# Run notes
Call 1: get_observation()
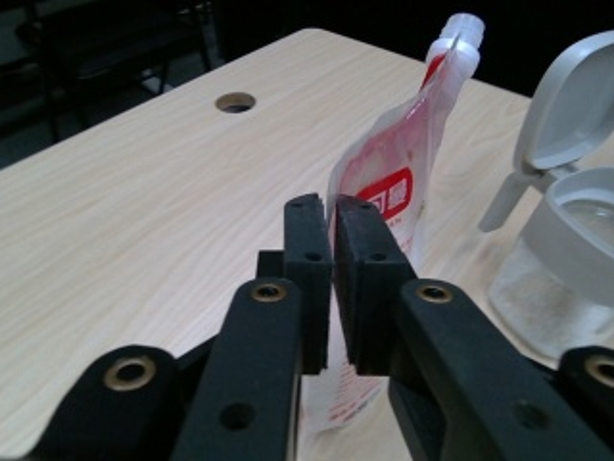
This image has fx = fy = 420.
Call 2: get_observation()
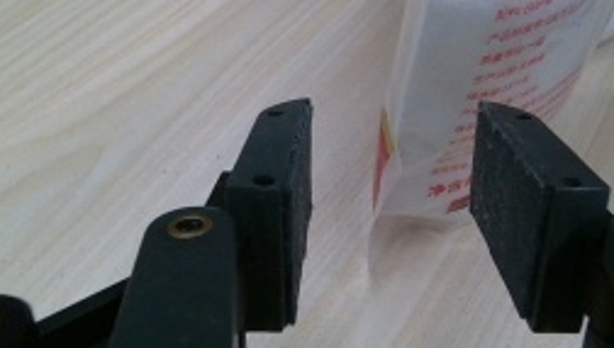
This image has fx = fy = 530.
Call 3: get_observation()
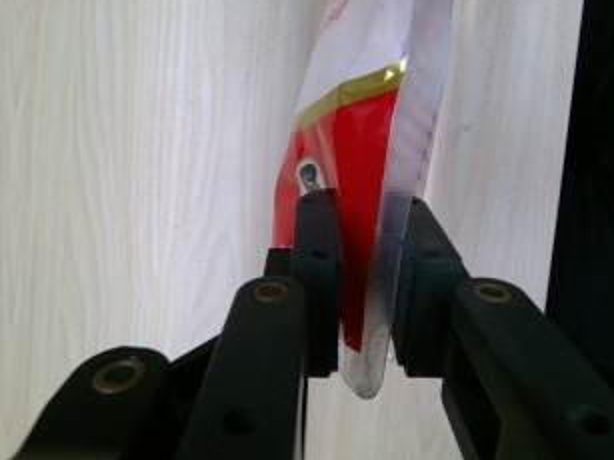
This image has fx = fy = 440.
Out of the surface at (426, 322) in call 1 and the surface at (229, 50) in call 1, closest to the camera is the surface at (426, 322) in call 1.
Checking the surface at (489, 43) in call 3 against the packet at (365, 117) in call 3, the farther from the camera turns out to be the surface at (489, 43) in call 3.
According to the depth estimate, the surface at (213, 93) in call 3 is 33.4 cm from the camera.
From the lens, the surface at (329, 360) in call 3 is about 8.9 cm away.
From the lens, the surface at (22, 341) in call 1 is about 28.1 cm away.
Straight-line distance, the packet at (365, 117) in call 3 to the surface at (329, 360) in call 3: 5.2 cm.
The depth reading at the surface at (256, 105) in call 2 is 22.2 cm.
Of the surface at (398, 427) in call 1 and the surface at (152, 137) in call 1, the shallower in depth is the surface at (398, 427) in call 1.
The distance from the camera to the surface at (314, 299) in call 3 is 8.5 cm.
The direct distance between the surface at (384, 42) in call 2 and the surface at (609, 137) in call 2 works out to 10.8 cm.
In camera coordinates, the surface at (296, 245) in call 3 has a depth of 8.9 cm.
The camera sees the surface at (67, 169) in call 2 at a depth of 20.4 cm.
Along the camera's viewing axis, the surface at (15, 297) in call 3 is 37.5 cm out.
